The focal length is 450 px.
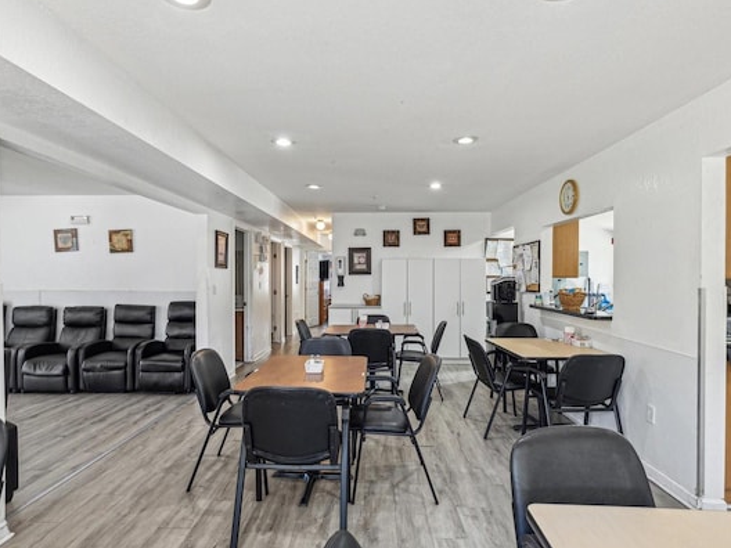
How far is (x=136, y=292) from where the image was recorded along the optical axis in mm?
6047

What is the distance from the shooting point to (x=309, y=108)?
121 inches

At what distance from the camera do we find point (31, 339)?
18.6ft

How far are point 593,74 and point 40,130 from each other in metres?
3.16

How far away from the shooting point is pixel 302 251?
40.5 ft

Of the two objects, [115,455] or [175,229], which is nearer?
[115,455]

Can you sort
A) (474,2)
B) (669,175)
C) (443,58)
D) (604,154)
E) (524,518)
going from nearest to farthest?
(524,518), (474,2), (443,58), (669,175), (604,154)

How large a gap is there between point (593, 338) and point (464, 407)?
4.93 ft

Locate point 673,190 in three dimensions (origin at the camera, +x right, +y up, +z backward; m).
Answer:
(2.07, 0.56, -3.11)

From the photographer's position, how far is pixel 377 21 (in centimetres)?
203

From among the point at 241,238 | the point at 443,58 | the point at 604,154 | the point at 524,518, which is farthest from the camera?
the point at 241,238

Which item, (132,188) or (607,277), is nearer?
(132,188)

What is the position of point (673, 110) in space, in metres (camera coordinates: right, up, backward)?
(2.04, 1.09, -3.07)

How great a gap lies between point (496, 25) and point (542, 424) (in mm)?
3136

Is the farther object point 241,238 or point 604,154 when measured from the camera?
point 241,238

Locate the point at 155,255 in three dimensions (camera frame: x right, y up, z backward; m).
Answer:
(-2.82, 0.25, -6.07)

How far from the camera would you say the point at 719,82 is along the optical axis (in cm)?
266

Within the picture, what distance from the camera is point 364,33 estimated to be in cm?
213

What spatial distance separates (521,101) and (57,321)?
6124 mm

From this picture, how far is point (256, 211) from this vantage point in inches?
227

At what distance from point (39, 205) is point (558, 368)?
265 inches

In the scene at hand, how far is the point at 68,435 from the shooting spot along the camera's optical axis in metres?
3.95

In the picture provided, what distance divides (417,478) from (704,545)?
7.42 feet
